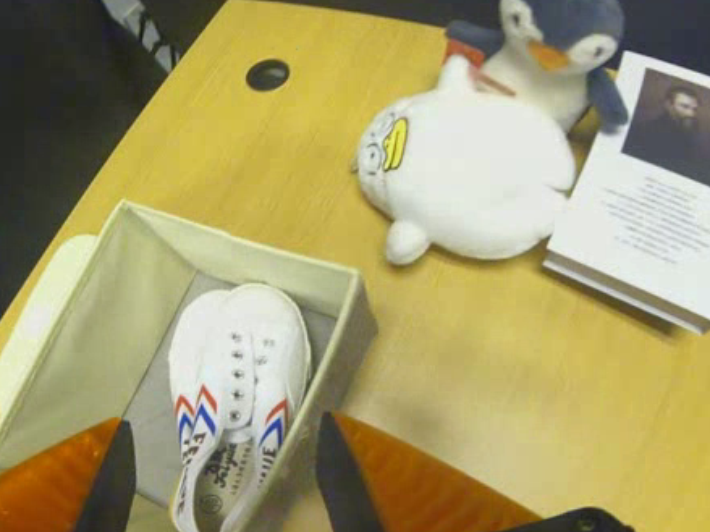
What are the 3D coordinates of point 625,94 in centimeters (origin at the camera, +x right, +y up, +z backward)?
(28.3, 18.1, -45.9)

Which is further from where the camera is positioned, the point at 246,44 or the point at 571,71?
the point at 246,44

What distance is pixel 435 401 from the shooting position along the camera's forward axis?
447 millimetres

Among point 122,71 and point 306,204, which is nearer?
point 306,204

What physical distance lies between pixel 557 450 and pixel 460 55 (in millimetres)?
402

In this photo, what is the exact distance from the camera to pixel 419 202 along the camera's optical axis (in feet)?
1.43

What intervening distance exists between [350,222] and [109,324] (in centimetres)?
25.8

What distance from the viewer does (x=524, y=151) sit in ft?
1.34

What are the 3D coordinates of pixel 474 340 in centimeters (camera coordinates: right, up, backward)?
(10.9, -7.6, -46.3)

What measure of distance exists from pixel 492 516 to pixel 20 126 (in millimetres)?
1008

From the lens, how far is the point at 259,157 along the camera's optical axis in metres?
0.59

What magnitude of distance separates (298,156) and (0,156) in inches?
24.35

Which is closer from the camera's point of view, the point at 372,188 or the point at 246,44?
the point at 372,188

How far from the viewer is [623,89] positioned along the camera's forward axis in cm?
46.2

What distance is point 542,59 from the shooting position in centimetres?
38.2

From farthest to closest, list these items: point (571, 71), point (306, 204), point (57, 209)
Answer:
point (57, 209) → point (306, 204) → point (571, 71)

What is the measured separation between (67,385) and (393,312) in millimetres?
292

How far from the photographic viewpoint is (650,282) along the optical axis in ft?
1.24

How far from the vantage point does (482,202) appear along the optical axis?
414mm

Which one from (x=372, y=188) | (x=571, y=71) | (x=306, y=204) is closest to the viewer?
(x=571, y=71)

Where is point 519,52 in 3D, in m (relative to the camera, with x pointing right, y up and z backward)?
(0.151, 0.199, -0.405)

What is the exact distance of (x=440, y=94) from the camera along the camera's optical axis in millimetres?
442

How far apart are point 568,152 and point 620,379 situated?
0.23 meters
